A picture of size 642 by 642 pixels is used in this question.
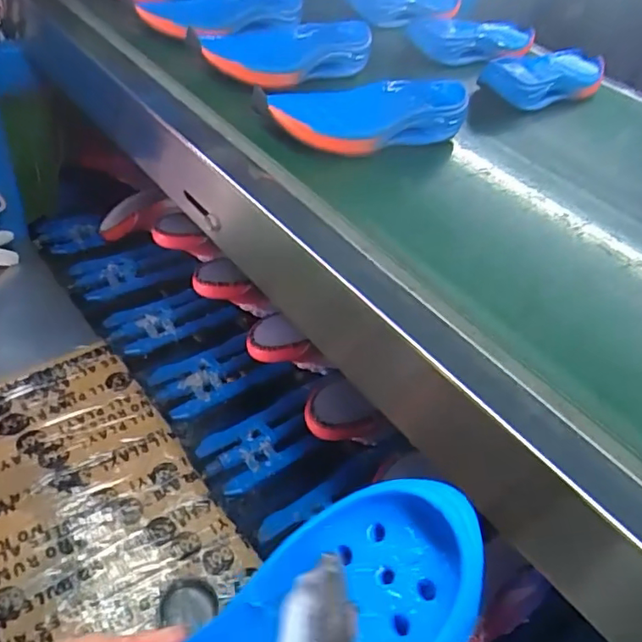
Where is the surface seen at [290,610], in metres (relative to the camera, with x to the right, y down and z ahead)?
(-0.012, 0.113, 0.217)

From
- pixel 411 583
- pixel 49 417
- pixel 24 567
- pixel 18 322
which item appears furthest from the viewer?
pixel 18 322

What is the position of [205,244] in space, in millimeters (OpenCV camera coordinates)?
(-189, -125, 905)

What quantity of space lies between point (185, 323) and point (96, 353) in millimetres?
162

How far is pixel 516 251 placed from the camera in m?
0.474

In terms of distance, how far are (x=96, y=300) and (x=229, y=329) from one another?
0.231 metres

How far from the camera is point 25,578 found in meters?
0.564

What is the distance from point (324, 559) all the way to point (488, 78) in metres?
0.624

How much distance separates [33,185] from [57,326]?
1.102ft

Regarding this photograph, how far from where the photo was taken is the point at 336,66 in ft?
2.162

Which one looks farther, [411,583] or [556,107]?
[556,107]

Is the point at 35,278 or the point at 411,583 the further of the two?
the point at 35,278

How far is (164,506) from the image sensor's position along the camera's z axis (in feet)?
2.120

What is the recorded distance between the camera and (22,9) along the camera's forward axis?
2.393ft

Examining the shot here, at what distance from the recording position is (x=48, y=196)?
1104mm

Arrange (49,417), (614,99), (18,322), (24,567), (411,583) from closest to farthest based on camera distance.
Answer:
(411,583), (24,567), (49,417), (614,99), (18,322)

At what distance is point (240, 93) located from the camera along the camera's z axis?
0.602m

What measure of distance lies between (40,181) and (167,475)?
0.686m

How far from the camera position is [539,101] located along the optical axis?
703 mm

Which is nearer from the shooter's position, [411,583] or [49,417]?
[411,583]

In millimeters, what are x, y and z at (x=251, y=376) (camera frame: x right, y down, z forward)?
(-107, 86, 858)

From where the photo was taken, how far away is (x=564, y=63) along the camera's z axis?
2.542 ft

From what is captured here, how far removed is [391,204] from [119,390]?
1.515 feet
